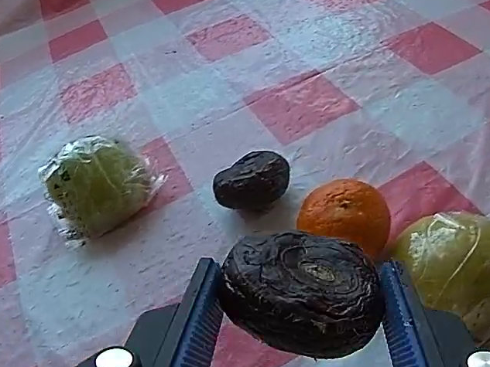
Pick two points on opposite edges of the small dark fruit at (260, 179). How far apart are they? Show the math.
Physical size ≈ 3.9 cm
Endpoints: (221, 206), (288, 162)
Apparent size = √((288 - 221)² + (206 - 162)²) = 80 px
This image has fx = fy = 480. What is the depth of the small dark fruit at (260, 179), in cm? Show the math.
Depth = focal length · physical size / apparent size = 480 · 3.9 / 80 = 23.4 cm
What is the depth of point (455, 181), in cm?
24.6
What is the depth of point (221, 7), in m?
0.418
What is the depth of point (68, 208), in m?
0.227
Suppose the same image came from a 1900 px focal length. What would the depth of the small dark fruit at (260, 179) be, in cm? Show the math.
Depth = focal length · physical size / apparent size = 1900 · 3.9 / 80 = 92.6 cm
